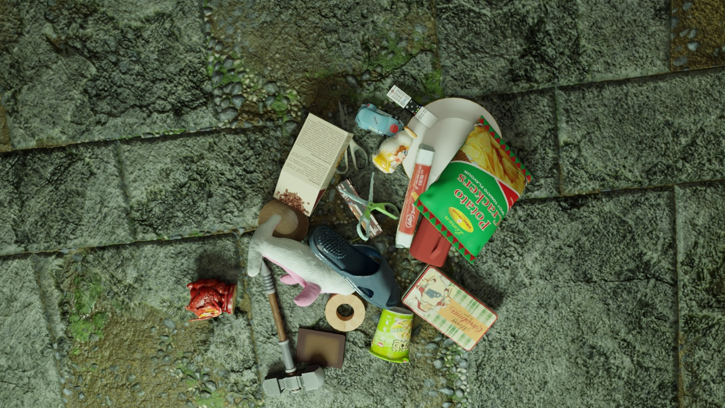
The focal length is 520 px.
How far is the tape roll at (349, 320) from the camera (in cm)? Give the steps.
Opposite edges: (325, 312), (365, 312)
Actual size ≈ 9.6 cm
Size in the image = 365 - 325 = 40 px
Depth = focal length × actual size / size in the image = 520 × 9.6 / 40 = 124.8 cm
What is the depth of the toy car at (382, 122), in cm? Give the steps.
Opposite edges: (360, 105), (401, 129)
Actual size ≈ 10.5 cm
Size in the image = √((401 - 360)² + (129 - 105)²) = 48 px
Depth = focal length × actual size / size in the image = 520 × 10.5 / 48 = 113.8 cm
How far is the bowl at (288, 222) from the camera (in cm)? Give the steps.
Opposite edges: (260, 210), (306, 234)
Actual size ≈ 11.9 cm
Size in the image = √((306 - 260)² + (234 - 210)²) = 52 px
Depth = focal length × actual size / size in the image = 520 × 11.9 / 52 = 119.0 cm
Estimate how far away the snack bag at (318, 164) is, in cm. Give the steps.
Opposite edges: (331, 123), (290, 205)
Actual size ≈ 20.2 cm
Size in the image = √((331 - 290)² + (205 - 123)²) = 92 px
Depth = focal length × actual size / size in the image = 520 × 20.2 / 92 = 114.2 cm
